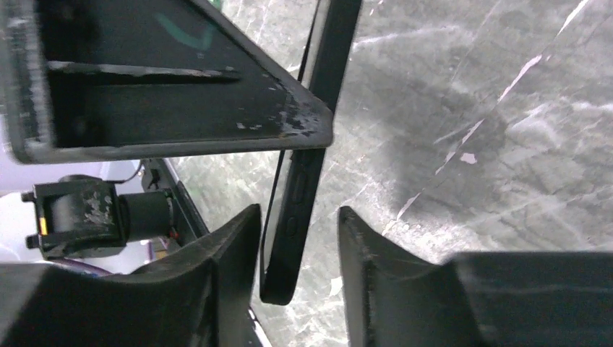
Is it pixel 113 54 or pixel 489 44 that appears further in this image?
pixel 489 44

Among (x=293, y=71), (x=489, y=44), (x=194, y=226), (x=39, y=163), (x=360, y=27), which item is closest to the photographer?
(x=39, y=163)

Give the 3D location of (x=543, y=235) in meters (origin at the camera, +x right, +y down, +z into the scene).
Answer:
(0.121, 0.033, 0.162)

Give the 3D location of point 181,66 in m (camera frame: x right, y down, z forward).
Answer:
(-0.039, -0.031, 0.093)

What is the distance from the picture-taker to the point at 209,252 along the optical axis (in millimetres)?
87

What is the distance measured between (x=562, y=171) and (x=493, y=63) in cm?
6.9

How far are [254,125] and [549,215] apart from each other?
158 mm

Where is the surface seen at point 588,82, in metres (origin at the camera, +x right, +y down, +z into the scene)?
(0.133, -0.043, 0.150)

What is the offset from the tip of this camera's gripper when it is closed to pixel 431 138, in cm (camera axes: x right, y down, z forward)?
(8.2, -4.0, 5.1)

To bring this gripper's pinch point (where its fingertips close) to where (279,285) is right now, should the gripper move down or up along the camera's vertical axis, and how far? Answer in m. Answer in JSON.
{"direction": "down", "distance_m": 0.024}

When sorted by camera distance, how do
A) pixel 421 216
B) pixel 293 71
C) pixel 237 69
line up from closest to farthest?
pixel 237 69 < pixel 421 216 < pixel 293 71

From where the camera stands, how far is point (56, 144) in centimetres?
7.6

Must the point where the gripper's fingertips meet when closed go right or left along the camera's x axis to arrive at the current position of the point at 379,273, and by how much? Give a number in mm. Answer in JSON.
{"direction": "right", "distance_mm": 20}

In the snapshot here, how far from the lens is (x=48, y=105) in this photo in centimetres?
7.5

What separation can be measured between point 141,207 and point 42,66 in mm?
354

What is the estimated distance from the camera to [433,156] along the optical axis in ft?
0.656

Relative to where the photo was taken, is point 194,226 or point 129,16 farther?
point 194,226

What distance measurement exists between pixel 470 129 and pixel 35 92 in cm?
19.5

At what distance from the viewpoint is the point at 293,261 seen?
11.7 cm

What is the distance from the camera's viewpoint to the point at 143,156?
0.285ft

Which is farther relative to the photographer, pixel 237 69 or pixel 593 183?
pixel 593 183

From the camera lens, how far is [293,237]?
11.5cm

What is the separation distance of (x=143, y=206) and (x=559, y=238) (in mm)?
410

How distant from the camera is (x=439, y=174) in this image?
19.8cm

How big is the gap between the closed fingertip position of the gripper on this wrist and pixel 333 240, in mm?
114

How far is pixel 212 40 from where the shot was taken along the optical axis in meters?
0.096

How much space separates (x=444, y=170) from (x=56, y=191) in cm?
37.4
